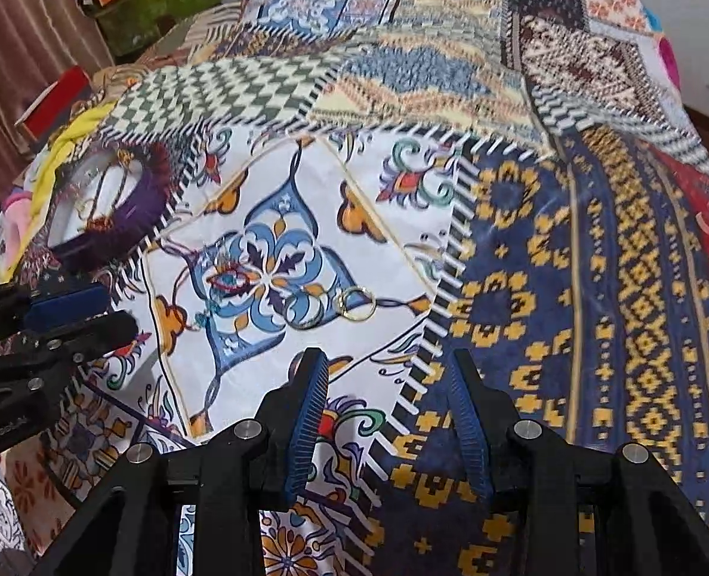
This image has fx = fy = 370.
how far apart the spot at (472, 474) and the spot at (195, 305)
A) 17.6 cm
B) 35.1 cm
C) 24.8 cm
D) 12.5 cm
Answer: A
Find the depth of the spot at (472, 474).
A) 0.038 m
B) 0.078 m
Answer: B
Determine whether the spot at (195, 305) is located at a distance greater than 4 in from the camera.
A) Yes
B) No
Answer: A
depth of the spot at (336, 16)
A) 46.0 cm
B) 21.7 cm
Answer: A
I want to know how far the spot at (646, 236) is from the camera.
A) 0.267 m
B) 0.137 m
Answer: B
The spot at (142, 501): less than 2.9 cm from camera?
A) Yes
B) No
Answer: B
